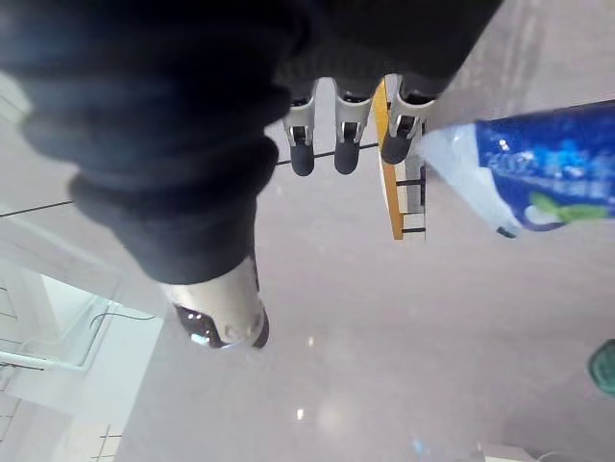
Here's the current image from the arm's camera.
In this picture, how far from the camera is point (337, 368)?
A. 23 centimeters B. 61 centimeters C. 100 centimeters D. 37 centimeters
C
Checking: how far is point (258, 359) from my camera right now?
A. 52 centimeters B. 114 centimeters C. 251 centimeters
B
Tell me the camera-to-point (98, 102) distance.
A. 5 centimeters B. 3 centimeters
A
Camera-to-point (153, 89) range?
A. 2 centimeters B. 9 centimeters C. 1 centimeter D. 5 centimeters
D
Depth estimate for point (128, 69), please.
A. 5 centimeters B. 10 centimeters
A
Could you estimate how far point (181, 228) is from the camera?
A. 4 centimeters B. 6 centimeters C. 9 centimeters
B
